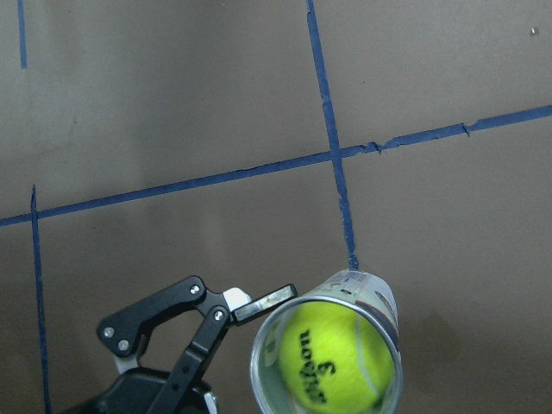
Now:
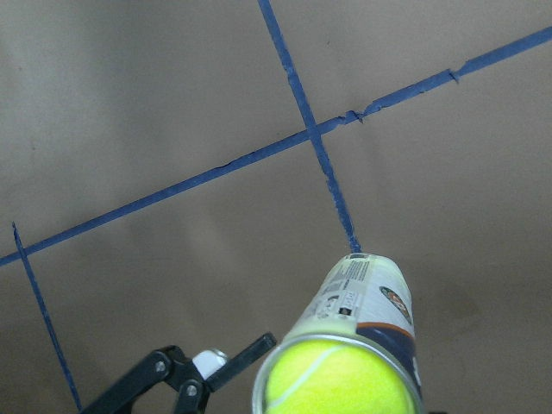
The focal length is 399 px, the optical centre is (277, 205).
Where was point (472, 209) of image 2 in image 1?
[465, 247]
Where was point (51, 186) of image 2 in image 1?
[81, 159]
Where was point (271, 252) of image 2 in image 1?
[274, 255]
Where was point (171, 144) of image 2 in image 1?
[204, 141]
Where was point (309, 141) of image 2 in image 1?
[330, 162]
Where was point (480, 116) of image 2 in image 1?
[484, 168]
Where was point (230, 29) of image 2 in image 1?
[281, 55]
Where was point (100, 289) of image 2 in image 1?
[101, 263]
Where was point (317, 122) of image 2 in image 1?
[341, 146]
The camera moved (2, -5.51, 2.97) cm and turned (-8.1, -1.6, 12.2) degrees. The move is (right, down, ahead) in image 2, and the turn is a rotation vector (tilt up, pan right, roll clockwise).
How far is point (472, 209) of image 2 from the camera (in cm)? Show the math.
Match in image 1: (465, 247)
Lens distortion: small
Corrected for the turn = (465, 247) rotated by (8.1, 1.6, -12.2) degrees = (478, 149)
Shift in y = 149 - 209 = -60 px
Pixels from centre = 149 - 205 = -56 px
Depth = (focal length · move down - pixels from centre · move ahead) / shift = (399 · (-5.51) - (-56) · 2.97) / (-60) = (-2198.49 - (-166.32)) / (-60) = -2032.17 / (-60) = 33.9 cm
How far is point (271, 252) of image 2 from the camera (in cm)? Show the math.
Match in image 1: (274, 255)
Lens distortion: small
Corrected for the turn = (274, 255) rotated by (8.1, 1.6, -12.2) degrees = (290, 197)
Shift in y = 197 - 252 = -55 px
Pixels from centre = 197 - 205 = -8 px
Depth = (focal length · move down - pixels from centre · move ahead) / shift = (399 · (-5.51) - (-8) · 2.97) / (-55) = (-2198.49 - (-23.76)) / (-55) = -2174.73 / (-55) = 39.5 cm
